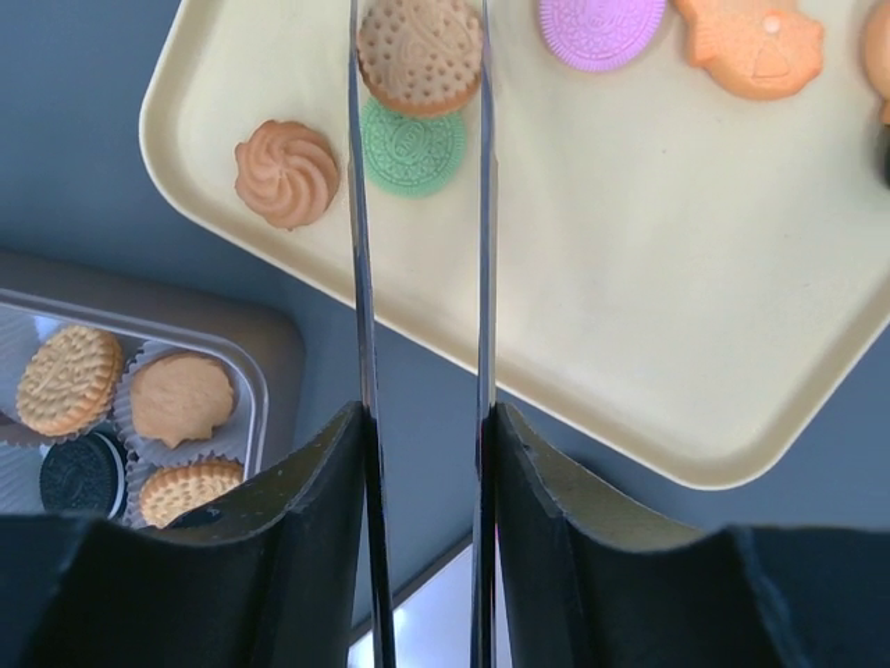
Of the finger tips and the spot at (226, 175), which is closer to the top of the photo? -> The spot at (226, 175) is closer to the top edge than the finger tips.
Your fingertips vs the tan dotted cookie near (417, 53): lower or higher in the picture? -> In the picture, the fingertips appear lower than the tan dotted cookie near (417, 53).
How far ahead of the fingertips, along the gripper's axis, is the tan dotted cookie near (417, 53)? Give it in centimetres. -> Close to 12.3 centimetres.
